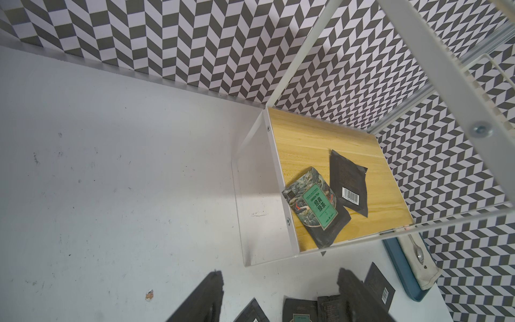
Question: From the wrist camera, does the barcode-up sachet at (353, 197) show up left or right of the gripper? Use a full sentence.
Answer: To grasp the barcode-up sachet at (353, 197), the jaws have to slide right.

Question: Tell me whether the dark sachet at (347, 173) is left or right of the end effector. Use a full sentence.
Answer: To bring the tool in line with the dark sachet at (347, 173), nudge it right.

